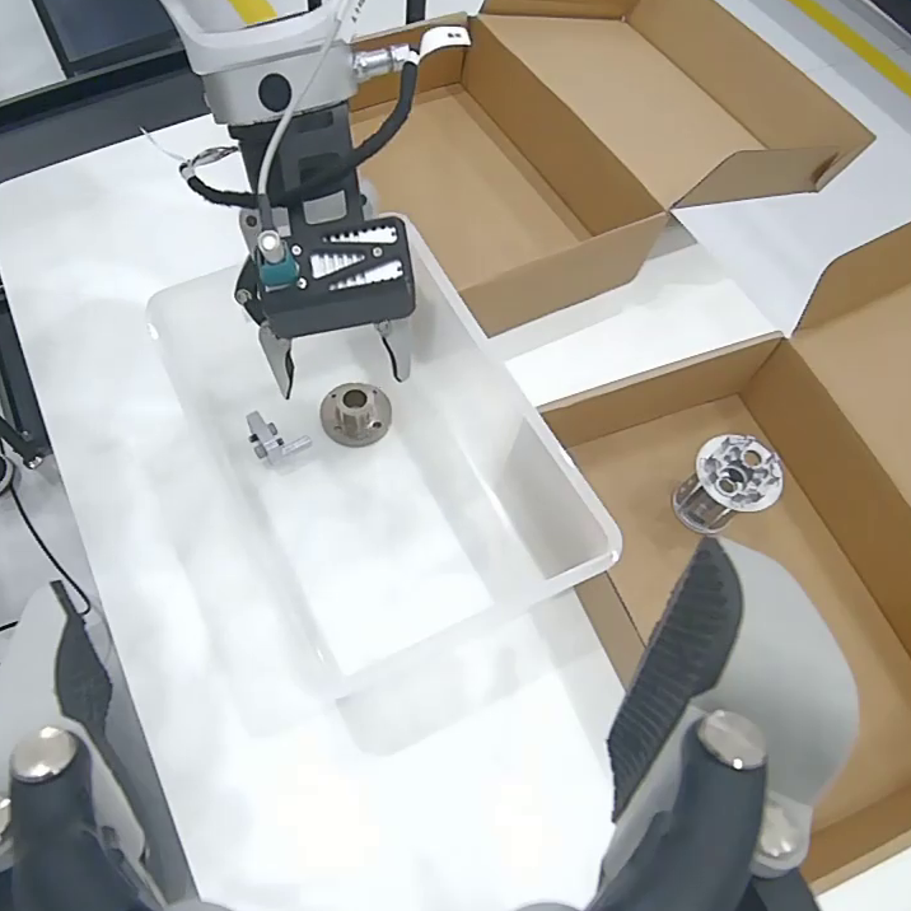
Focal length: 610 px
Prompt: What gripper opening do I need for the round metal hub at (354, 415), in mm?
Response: 53 millimeters.

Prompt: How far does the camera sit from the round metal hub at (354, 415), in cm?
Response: 46.1 centimeters.

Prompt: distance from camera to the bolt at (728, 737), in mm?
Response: 75 millimeters.

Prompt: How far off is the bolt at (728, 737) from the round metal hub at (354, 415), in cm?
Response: 40.6 centimeters.

